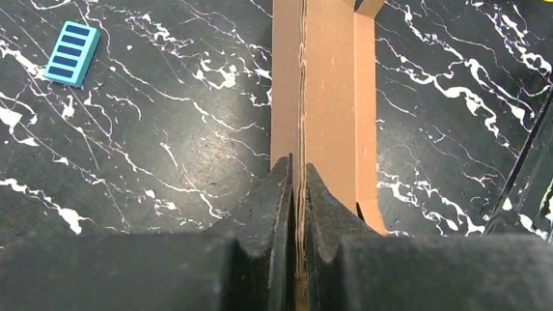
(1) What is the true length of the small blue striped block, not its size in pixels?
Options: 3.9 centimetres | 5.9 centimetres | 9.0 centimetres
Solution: 5.9 centimetres
